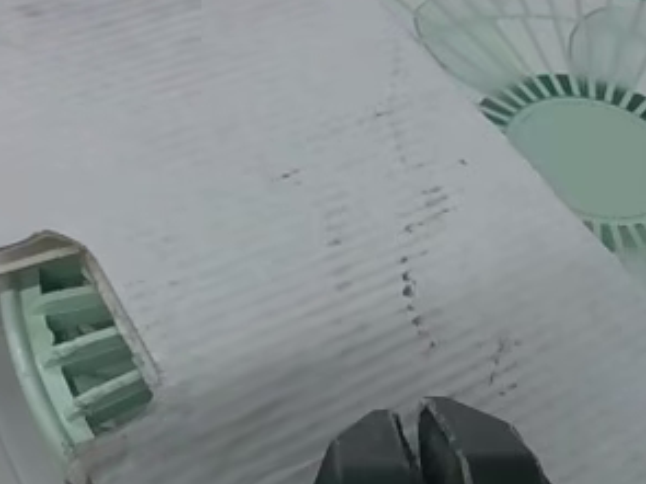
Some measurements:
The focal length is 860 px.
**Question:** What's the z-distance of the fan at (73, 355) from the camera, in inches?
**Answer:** 4.4 in.

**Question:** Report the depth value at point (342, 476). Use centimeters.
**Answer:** About 8.2 cm.

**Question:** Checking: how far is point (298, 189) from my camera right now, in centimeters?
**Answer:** Point (298, 189) sits about 12.9 cm away.

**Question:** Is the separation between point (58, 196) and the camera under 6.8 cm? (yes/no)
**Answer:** no

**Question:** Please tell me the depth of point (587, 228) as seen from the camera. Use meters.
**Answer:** I'd estimate 0.133 m.

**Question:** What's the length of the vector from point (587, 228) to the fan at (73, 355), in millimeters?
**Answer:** I'd say 78 mm.

